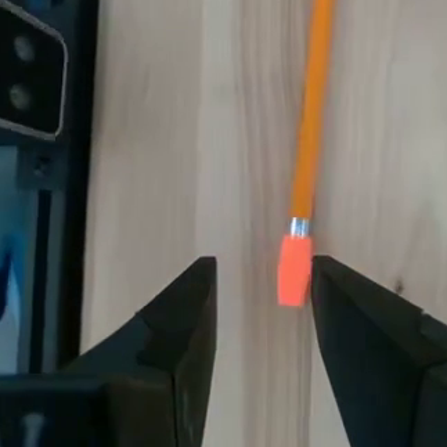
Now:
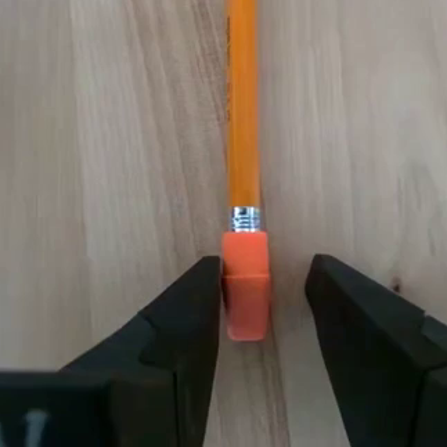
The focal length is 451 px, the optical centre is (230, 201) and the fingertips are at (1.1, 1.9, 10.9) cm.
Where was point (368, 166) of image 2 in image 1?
[391, 199]
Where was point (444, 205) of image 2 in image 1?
[442, 230]
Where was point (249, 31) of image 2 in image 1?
[319, 101]
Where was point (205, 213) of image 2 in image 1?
[275, 220]
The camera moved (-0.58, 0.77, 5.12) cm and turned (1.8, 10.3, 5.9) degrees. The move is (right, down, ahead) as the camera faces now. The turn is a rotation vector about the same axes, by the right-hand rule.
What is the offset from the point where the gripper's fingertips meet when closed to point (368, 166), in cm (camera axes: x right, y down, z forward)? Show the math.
Same point in image 1: (391, 199)
Lens distortion: small
With the camera's turn undone = (391, 199) rotated by (-1.8, -10.3, -5.9) degrees = (304, 201)
Parallax in x = 304 − 368 = -64 px
Pixels from centre = 304 − 230 = 74 px
Depth = (focal length × move right − pixels from centre × move ahead) ÷ parallax = (451 × (-0.58) − 74 × 5.12) ÷ (-64) = (-261.58 − 378.88) ÷ (-64) = -640.46 ÷ (-64) = 10.0 cm
Right of the camera = (x − centre x) × depth ÷ focal length = (368 − 230) × 10.0 ÷ 451 = 3.1 cm
Down from the camera = (y − centre y) × depth ÷ focal length = (166 − 201) × 10.0 ÷ 451 = -0.8 cm
Offset = (right, down, depth) − fingertips = (3.1, -0.8, 10.0) − (1.1, 1.9, 10.9) = (2.0, -2.7, -0.9) cm
Would closing now pinch that exact spot? no
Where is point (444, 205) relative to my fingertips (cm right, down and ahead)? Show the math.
Same point in image 1: (442, 230)
Lens distortion: small
With the camera's turn undone = (442, 230) rotated by (-1.8, -10.3, -5.9) degrees = (353, 225)
Parallax in x = 353 − 444 = -91 px
Pixels from centre = 353 − 230 = 123 px
Depth = (focal length × move right − pixels from centre × move ahead) ÷ parallax = (451 × (-0.58) − 123 × 5.12) ÷ (-91) = (-261.58 − 629.76) ÷ (-91) = -891.34 ÷ (-91) = 9.8 cm
Right of the camera = (x − centre x) × depth ÷ focal length = (444 − 230) × 9.8 ÷ 451 = 4.7 cm
Down from the camera = (y − centre y) × depth ÷ focal length = (205 − 201) × 9.8 ÷ 451 = 0.1 cm
Offset = (right, down, depth) − fingertips = (4.7, 0.1, 9.8) − (1.1, 1.9, 10.9) = (3.6, -1.8, -1.1) cm
Would closing now pinch that exact spot? no
